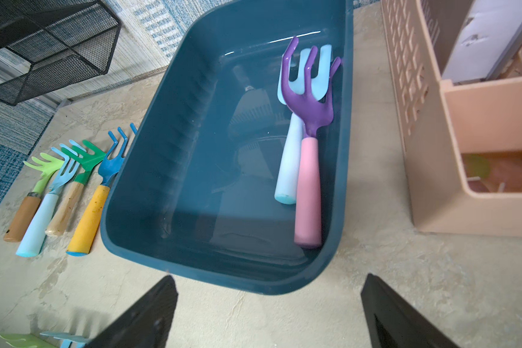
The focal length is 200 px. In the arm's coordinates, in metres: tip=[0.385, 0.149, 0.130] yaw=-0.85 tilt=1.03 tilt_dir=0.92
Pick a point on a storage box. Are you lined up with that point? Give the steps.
Storage box: pixel (204, 272)
Where the gripper would land if lowered vertically: (290, 296)
Offset right in the picture ≈ -0.063 m
Offset up in the picture ≈ 0.014 m
Picture right, in the arm's axes = (cos(yaw), sin(yaw)) = (cos(-0.85), sin(-0.85)) = (0.660, -0.751)
Picture up, in the arm's axes = (-sin(yaw), cos(yaw)) = (0.751, 0.660)
Move = offset right · picture right + offset up · picture up = -0.063 · (0.660, -0.751) + 0.014 · (0.751, 0.660) = (-0.031, 0.057) m
Target = tip + move = (0.385, 0.149) + (-0.031, 0.057) = (0.354, 0.206) m
Distance to move = √((-0.031)² + 0.057²) = 0.065 m
Lined up (within 0.02 m)? 0.065 ≥ 0.02, so no
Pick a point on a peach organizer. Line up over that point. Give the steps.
Peach organizer: pixel (482, 108)
Where the gripper would land if lowered vertically: (290, 296)
Offset right in the picture ≈ 0.134 m
Offset up in the picture ≈ 0.098 m
Picture right, in the arm's axes = (cos(yaw), sin(yaw)) = (cos(-0.85), sin(-0.85)) = (0.660, -0.751)
Picture up, in the arm's axes = (-sin(yaw), cos(yaw)) = (0.751, 0.660)
Move = offset right · picture right + offset up · picture up = 0.134 · (0.660, -0.751) + 0.098 · (0.751, 0.660) = (0.162, -0.036) m
Target = tip + move = (0.385, 0.149) + (0.162, -0.036) = (0.547, 0.113) m
Distance to move = √(0.162² + (-0.036)²) = 0.166 m
Lined up already (within 0.02 m)? 0.166 ≥ 0.02, so no
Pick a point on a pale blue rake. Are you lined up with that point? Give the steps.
Pale blue rake: pixel (289, 161)
Where the gripper would land if lowered vertically: (290, 296)
Offset right in the picture ≈ -0.005 m
Offset up in the picture ≈ 0.123 m
Picture right, in the arm's axes = (cos(yaw), sin(yaw)) = (cos(-0.85), sin(-0.85)) = (0.660, -0.751)
Picture up, in the arm's axes = (-sin(yaw), cos(yaw)) = (0.751, 0.660)
Move = offset right · picture right + offset up · picture up = -0.005 · (0.660, -0.751) + 0.123 · (0.751, 0.660) = (0.089, 0.085) m
Target = tip + move = (0.385, 0.149) + (0.089, 0.085) = (0.474, 0.234) m
Distance to move = √(0.089² + 0.085²) = 0.123 m
Lined up (within 0.02 m)? 0.123 ≥ 0.02, so no
